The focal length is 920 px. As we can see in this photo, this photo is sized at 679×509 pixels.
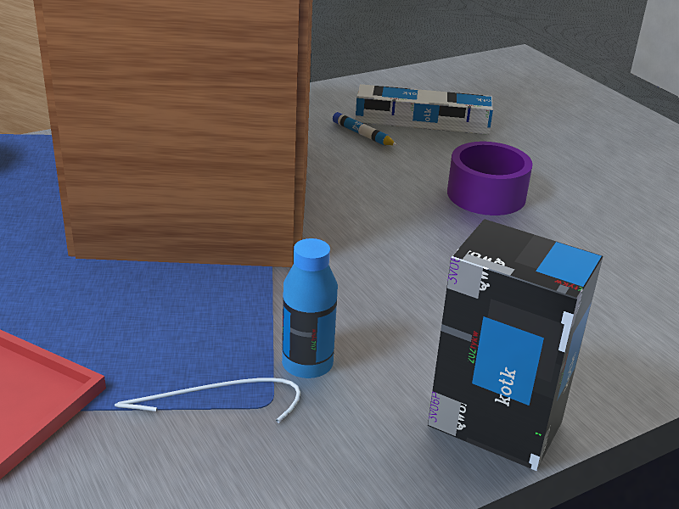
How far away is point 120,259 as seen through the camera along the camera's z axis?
3.091ft

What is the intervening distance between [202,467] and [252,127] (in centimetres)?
32.2

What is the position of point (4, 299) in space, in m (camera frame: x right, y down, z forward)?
(-0.321, 0.043, 0.879)

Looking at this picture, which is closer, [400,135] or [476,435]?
[476,435]

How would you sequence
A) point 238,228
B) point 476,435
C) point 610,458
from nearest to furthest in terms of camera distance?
point 610,458, point 476,435, point 238,228

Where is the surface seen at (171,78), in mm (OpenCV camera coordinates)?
(-152, -160, 833)

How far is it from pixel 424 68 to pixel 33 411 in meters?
0.883

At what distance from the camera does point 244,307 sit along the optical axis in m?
0.886

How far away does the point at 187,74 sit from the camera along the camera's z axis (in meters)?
0.831

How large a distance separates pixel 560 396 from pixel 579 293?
114 mm

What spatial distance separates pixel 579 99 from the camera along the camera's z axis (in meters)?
1.353

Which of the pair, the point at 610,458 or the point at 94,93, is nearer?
the point at 610,458

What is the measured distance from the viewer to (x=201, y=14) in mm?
801

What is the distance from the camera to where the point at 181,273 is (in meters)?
0.929

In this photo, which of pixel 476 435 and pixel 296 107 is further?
pixel 296 107

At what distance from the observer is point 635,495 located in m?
0.590

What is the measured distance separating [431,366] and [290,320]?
0.142m

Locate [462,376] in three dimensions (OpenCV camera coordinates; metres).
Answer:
(0.097, 0.095, 0.719)

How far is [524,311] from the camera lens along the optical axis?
661 millimetres

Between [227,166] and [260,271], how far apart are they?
4.70 inches

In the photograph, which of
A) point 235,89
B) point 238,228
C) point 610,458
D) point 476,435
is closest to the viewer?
point 610,458

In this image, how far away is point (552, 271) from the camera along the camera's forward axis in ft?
2.167

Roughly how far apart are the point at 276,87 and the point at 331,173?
0.295m
